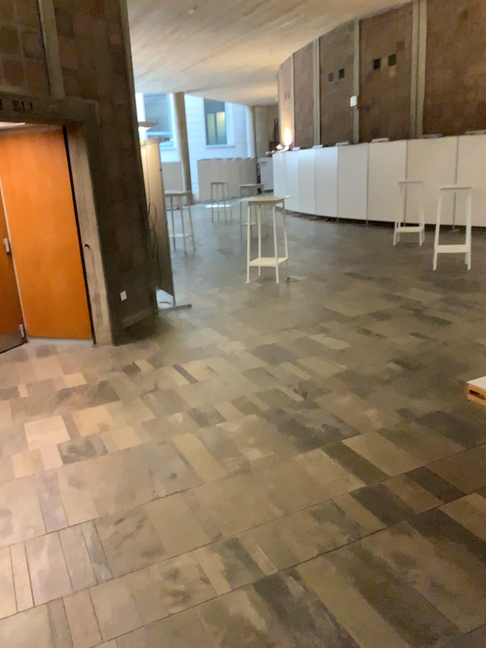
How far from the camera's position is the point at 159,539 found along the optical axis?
2.49m

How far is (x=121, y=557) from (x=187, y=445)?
38.7 inches

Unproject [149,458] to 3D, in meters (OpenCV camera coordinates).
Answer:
(-0.55, 0.83, 3.18)

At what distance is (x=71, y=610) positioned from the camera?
2.12 metres

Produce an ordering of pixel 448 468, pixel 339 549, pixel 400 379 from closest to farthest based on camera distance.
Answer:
pixel 339 549, pixel 448 468, pixel 400 379

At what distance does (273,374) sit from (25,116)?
2.79 meters

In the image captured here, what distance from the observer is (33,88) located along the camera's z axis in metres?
4.48

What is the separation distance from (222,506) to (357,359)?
220 centimetres

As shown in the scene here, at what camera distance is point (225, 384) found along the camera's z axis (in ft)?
13.8

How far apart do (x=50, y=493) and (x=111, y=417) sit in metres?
0.90

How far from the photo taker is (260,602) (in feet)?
6.90

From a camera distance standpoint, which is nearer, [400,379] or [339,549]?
[339,549]

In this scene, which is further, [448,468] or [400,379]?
[400,379]

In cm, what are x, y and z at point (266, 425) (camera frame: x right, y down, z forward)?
(16, 71, 352)

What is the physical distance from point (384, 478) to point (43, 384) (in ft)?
9.44

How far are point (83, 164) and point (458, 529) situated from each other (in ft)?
13.3

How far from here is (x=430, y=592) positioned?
6.88 feet

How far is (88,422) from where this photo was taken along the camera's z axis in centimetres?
368

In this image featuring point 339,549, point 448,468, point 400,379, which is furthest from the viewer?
point 400,379

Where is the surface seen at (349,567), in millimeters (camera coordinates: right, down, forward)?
(447, 1042, 2252)

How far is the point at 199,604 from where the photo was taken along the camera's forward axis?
211cm

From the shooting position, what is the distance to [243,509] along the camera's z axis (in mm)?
2674
